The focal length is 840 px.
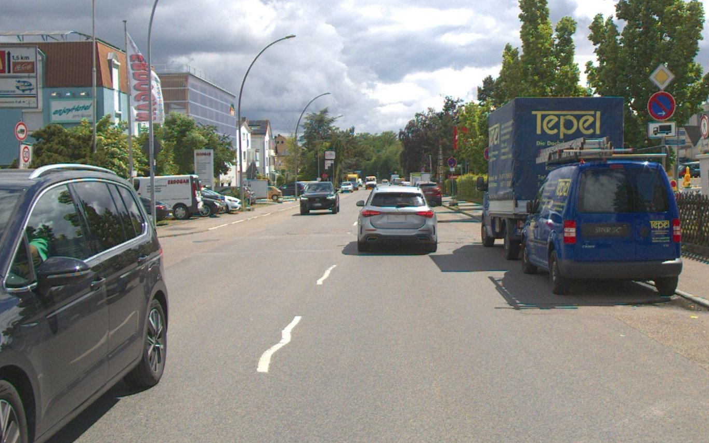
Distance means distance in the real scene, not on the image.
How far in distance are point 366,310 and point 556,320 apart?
235cm

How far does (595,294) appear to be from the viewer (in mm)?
11491

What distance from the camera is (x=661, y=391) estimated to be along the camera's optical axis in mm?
6161

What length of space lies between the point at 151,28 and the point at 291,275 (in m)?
19.2

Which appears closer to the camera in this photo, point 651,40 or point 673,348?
point 673,348

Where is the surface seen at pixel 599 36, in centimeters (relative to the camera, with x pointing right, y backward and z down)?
(918, -3083, -661)

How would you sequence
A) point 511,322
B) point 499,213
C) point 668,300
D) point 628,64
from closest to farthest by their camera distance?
point 511,322 → point 668,300 → point 499,213 → point 628,64

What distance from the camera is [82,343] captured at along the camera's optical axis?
4.87 m

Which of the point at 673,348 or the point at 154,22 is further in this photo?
the point at 154,22

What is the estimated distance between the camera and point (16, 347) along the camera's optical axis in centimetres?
417

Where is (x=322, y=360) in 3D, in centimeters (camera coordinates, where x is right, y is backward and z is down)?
(-28, -750, 116)

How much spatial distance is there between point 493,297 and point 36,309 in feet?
25.7

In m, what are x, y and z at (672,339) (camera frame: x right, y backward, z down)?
(3.16, -8.22, 1.12)

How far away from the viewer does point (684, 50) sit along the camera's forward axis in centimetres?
2869

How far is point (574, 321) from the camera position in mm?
9228

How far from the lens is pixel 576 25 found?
36.7 m

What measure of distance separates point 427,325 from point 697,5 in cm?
2376

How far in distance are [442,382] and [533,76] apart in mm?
31082

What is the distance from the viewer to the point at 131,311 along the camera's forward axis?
5.80 m

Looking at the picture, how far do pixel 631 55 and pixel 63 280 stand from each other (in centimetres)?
2783

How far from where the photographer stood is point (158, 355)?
7.12 meters

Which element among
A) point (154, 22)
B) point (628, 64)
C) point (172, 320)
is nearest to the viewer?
point (172, 320)
